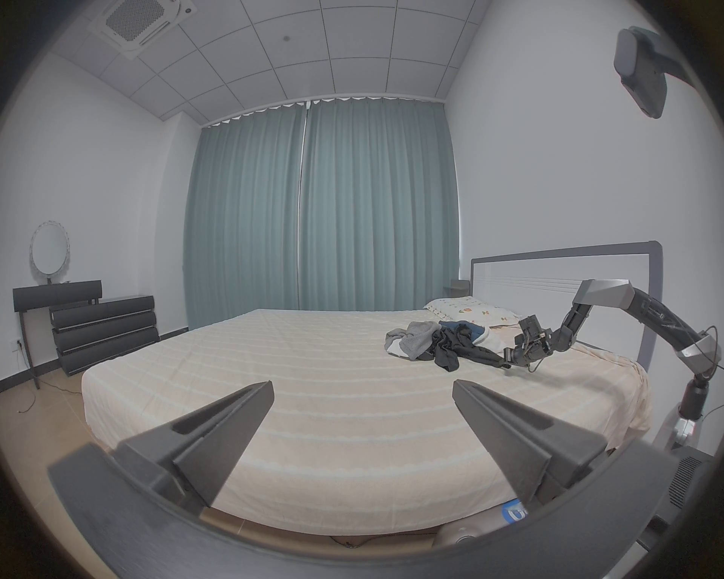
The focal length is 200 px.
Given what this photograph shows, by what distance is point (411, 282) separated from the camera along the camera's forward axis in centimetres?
195.9

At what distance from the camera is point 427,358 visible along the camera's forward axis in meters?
0.681

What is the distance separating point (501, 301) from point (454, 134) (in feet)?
6.237

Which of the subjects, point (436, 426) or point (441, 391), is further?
point (441, 391)

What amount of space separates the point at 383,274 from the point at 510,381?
1556mm

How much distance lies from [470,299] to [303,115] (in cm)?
269.7

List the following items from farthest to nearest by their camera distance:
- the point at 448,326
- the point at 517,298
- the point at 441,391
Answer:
the point at 517,298 > the point at 448,326 > the point at 441,391

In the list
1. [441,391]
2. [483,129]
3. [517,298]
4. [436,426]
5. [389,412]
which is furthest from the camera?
[483,129]

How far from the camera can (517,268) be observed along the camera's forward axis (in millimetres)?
1042

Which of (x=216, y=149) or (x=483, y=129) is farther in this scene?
(x=216, y=149)

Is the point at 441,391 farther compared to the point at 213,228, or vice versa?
the point at 213,228

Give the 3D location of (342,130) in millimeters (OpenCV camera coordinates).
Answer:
(-216, -1776, 1817)

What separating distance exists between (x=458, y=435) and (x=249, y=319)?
1428 millimetres

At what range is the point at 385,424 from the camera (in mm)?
369

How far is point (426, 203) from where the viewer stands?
1.892m

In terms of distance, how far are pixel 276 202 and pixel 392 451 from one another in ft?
7.344

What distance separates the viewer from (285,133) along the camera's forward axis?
182.1 cm

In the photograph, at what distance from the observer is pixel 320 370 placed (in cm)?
60.8

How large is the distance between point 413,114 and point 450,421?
2.789 m

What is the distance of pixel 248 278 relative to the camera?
6.447 ft

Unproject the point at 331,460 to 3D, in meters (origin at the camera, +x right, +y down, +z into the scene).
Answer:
(-0.053, 0.301, 0.273)

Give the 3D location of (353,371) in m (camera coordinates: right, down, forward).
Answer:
(-0.028, 0.269, 0.613)

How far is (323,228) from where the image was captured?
6.270 feet
